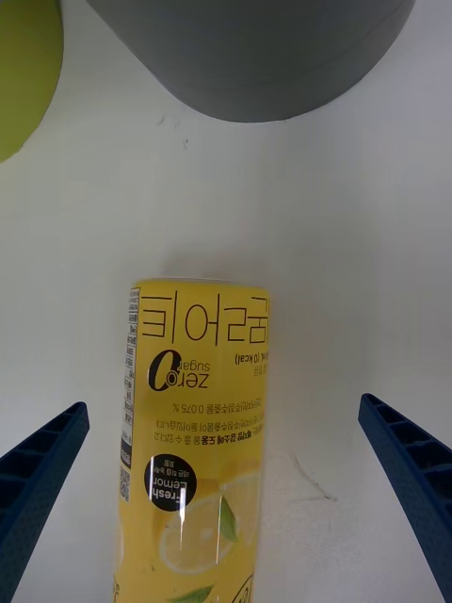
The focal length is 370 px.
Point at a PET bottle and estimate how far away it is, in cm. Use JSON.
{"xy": [193, 443], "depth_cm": 14.0}
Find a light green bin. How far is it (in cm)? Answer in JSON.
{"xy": [24, 71], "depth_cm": 20.9}
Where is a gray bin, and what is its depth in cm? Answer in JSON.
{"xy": [250, 52], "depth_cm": 13.9}
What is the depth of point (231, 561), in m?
0.146
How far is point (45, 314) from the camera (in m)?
0.233
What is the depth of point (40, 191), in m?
0.237
